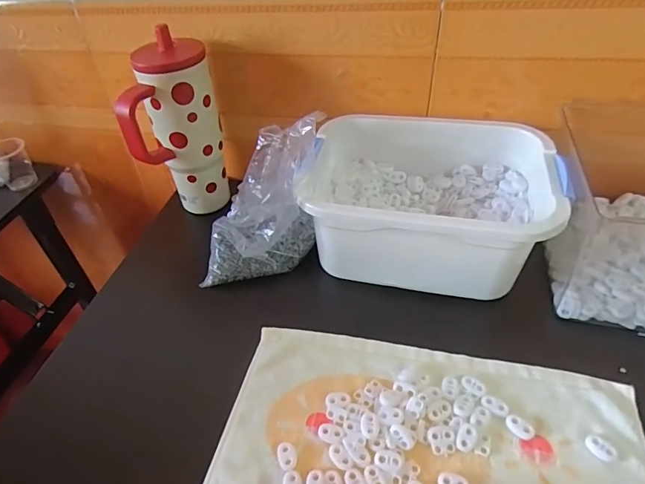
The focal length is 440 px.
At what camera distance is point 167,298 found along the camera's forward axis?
25.76 inches

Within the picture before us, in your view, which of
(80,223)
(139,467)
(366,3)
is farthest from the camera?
(80,223)

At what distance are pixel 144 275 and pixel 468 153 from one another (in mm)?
458

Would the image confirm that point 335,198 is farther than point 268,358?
Yes

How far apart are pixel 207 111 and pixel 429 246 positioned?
1.011 ft

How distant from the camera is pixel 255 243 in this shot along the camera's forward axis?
48.6cm

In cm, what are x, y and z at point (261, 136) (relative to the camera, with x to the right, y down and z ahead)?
(-6.8, -11.7, 47.9)

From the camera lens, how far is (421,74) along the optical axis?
515 millimetres

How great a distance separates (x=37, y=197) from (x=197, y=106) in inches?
15.91

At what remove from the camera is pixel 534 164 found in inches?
19.90

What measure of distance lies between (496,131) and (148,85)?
1.327ft

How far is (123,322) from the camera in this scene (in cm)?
58.1

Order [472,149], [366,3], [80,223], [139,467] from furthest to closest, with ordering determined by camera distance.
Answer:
[80,223] → [139,467] → [472,149] → [366,3]

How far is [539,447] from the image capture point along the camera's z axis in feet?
1.206

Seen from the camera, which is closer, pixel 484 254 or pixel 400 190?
pixel 484 254

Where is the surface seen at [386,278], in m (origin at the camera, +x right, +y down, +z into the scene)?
(0.067, 0.039, 0.473)

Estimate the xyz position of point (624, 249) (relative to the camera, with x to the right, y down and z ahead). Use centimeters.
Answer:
(32.1, 0.7, 49.3)

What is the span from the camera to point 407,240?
43.3cm

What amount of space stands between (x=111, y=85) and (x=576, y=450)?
69.5 centimetres

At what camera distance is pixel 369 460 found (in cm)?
35.6

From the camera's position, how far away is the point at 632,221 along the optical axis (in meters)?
0.511

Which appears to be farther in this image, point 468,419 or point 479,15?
point 479,15

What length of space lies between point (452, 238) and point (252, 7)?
0.344 m
